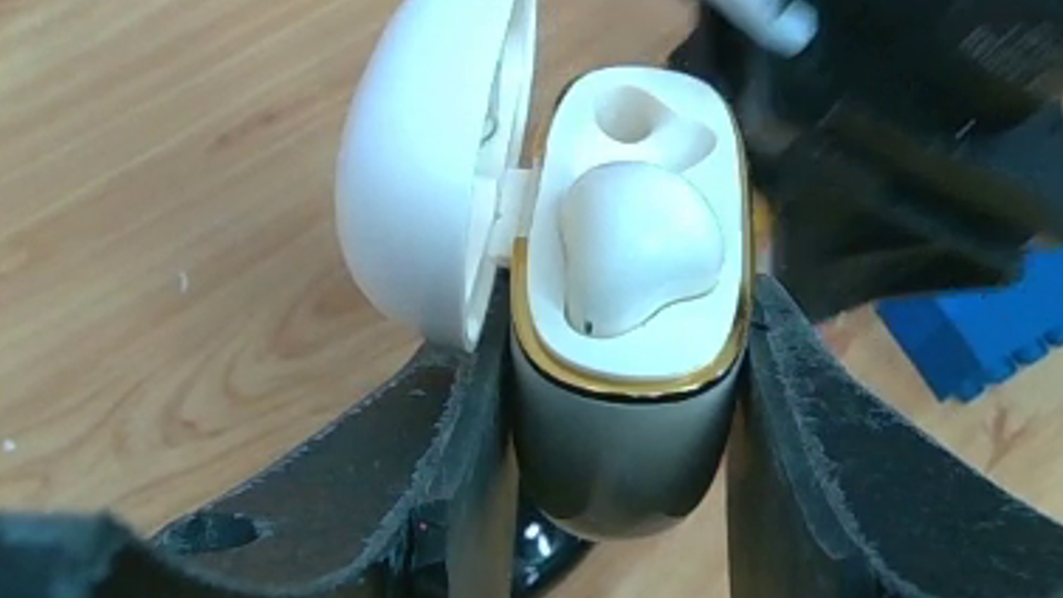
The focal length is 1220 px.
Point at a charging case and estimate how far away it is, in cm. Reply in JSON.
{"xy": [616, 224], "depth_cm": 10.9}
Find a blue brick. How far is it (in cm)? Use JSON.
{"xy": [974, 337], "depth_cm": 39.0}
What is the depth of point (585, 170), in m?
0.120
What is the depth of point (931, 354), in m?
0.405
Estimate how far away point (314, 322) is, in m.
0.368
